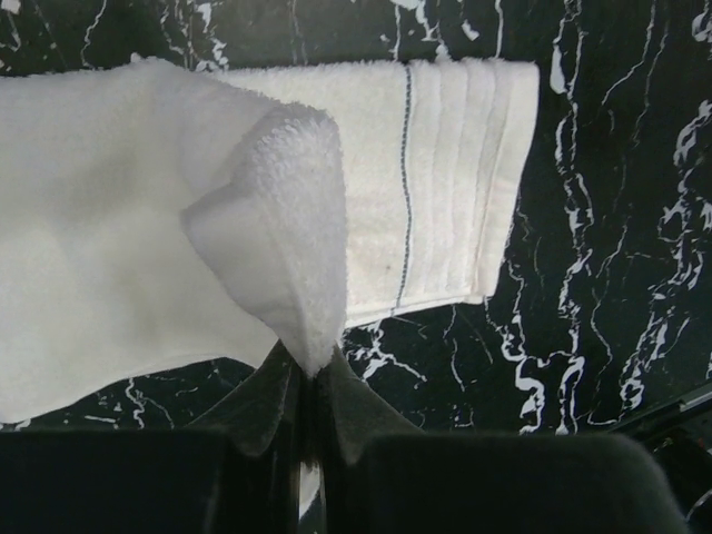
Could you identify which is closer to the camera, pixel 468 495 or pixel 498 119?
pixel 468 495

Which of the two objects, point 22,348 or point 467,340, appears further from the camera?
point 467,340

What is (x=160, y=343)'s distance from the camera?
248 millimetres

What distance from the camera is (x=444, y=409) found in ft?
1.236

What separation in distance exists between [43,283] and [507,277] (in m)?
0.281

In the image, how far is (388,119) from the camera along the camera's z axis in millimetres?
251

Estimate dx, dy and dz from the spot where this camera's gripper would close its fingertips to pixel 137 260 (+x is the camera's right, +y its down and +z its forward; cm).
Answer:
(-9.0, -2.3, 7.4)

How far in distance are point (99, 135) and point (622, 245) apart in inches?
13.75

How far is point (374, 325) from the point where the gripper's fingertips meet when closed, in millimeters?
172

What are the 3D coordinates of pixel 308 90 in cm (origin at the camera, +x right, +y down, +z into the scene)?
(-2.3, -8.6, 23.4)

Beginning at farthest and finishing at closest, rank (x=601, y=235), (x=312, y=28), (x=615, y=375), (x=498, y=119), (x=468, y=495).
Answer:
(x=615, y=375), (x=601, y=235), (x=498, y=119), (x=312, y=28), (x=468, y=495)

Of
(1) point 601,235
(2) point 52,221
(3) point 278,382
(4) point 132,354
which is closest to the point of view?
(3) point 278,382

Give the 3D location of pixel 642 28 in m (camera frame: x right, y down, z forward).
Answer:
(0.164, -0.137, 0.289)

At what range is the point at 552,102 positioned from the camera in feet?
0.949

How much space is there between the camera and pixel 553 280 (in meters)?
0.357

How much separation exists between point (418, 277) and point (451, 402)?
12.7cm

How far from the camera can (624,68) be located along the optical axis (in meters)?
0.297

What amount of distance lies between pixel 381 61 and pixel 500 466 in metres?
0.238

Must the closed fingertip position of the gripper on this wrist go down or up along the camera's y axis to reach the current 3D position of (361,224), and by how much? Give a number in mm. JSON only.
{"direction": "up", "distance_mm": 44}

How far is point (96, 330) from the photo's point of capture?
23.2 centimetres

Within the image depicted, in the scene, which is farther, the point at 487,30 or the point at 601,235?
the point at 601,235

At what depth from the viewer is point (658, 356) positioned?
1.470 feet

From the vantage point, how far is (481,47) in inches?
10.18

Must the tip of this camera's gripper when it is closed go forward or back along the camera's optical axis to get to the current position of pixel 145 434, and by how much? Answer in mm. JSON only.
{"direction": "back", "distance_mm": 116}

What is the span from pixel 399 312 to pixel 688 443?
1.220 ft

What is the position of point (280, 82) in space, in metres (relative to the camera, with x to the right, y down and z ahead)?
(-0.036, -0.088, 0.228)

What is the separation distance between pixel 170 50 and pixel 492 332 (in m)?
0.275
